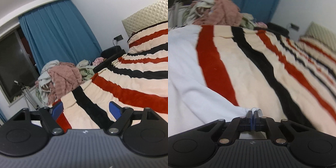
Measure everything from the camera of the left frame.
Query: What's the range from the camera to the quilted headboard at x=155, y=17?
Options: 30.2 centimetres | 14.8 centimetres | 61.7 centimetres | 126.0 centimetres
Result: 61.7 centimetres
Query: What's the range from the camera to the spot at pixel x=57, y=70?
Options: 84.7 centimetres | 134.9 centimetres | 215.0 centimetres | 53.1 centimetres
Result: 134.9 centimetres
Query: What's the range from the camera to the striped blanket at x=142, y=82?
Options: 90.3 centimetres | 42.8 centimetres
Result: 42.8 centimetres
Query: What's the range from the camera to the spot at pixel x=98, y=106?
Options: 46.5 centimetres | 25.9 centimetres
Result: 46.5 centimetres
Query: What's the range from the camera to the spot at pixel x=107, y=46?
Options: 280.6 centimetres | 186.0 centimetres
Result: 186.0 centimetres
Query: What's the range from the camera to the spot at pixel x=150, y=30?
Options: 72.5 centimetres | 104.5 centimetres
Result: 72.5 centimetres
